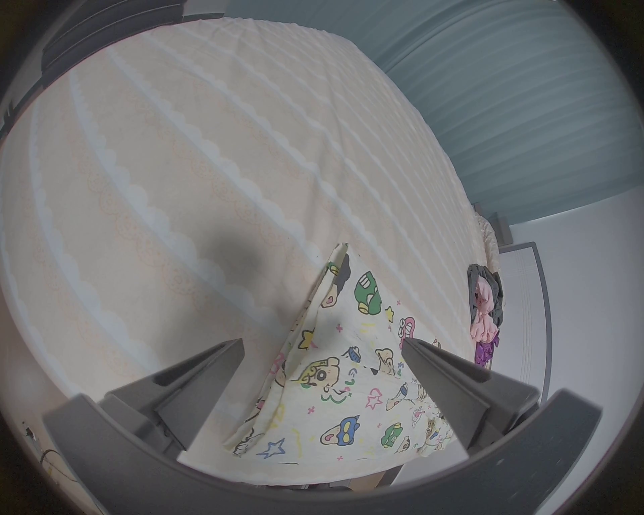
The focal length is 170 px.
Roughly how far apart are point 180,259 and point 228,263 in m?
0.037

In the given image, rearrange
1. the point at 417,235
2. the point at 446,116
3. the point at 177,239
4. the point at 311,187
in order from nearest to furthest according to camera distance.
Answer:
1. the point at 177,239
2. the point at 311,187
3. the point at 417,235
4. the point at 446,116

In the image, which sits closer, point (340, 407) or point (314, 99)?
point (340, 407)

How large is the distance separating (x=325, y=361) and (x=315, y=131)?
0.899 ft

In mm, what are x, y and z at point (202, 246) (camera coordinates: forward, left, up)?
(117, 90, 8)

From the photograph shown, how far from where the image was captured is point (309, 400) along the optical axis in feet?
0.414

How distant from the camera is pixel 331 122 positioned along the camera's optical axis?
0.777ft

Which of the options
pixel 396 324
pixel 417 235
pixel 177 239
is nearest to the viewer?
pixel 177 239

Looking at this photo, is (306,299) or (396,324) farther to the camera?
(396,324)

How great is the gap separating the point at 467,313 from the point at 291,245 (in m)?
0.641

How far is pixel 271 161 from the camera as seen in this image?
0.164 meters

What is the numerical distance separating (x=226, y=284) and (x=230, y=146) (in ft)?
0.430

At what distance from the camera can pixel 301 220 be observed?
0.172m

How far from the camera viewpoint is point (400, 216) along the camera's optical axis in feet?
0.950

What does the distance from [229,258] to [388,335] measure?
0.622 feet

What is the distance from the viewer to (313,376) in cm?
12.6

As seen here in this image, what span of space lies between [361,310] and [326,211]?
0.116 m

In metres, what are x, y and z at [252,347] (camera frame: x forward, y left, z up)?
(0.123, 0.054, -0.071)

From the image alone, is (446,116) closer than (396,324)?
No

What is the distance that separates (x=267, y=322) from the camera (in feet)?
0.440

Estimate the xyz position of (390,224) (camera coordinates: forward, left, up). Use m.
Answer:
(0.264, -0.110, 0.053)

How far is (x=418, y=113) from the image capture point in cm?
72.5

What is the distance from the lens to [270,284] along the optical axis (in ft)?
0.467
